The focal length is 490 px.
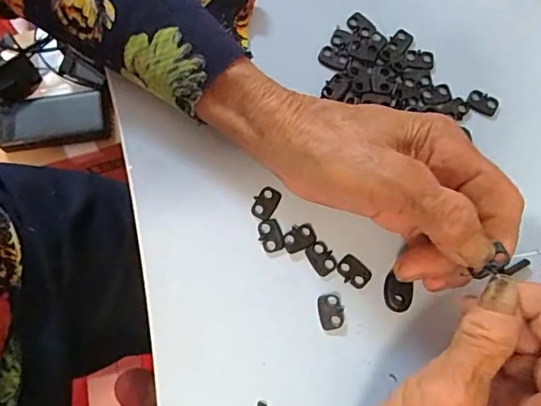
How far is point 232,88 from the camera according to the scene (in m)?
0.243

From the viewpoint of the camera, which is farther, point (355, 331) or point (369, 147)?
point (355, 331)

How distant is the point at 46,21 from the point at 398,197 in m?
0.214

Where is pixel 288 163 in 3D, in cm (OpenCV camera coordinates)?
(0.9, -1.9, 23.5)

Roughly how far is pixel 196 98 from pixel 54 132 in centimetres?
55.5

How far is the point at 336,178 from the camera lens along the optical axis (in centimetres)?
21.6

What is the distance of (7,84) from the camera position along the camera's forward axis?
70.2cm

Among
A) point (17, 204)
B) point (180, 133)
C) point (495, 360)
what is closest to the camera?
point (495, 360)

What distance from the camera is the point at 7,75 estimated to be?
0.699 meters

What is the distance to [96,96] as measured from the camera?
2.367 ft

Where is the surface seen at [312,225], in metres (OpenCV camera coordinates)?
(0.024, 0.013, 0.277)

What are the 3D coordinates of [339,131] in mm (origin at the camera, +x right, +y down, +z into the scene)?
(31, -32, 220)

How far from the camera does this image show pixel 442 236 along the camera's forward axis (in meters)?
0.210

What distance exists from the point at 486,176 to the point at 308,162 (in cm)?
7.8

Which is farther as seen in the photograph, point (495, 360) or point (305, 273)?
point (305, 273)

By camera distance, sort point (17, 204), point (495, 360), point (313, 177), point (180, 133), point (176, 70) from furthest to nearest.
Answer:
1. point (17, 204)
2. point (180, 133)
3. point (176, 70)
4. point (313, 177)
5. point (495, 360)

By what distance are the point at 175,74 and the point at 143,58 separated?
0.020m

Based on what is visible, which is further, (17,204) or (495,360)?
(17,204)

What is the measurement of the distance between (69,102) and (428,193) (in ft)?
2.129

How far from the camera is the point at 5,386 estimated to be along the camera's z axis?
353 mm

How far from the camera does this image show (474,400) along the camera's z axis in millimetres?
187

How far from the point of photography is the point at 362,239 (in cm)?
27.5

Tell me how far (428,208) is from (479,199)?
3.1 cm
